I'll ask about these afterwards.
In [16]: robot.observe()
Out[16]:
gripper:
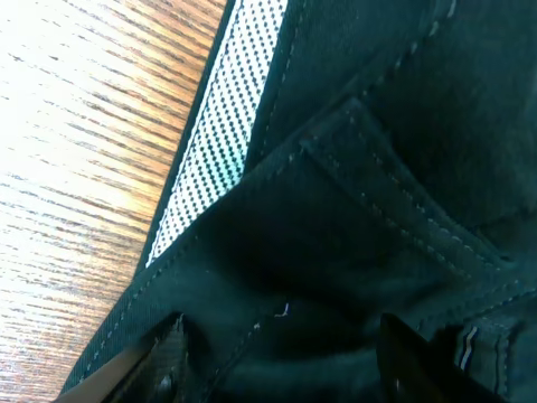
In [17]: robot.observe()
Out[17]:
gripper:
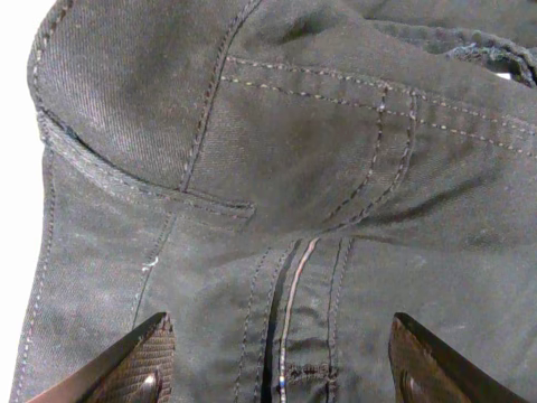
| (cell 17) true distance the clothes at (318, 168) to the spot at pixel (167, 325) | 8.8 centimetres. |
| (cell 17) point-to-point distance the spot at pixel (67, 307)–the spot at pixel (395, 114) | 15.9 centimetres. |
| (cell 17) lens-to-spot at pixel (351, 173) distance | 15.3 centimetres. |
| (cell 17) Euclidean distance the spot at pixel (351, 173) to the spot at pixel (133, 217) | 9.1 centimetres. |
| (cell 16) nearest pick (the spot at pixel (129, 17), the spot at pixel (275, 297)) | The spot at pixel (129, 17). |
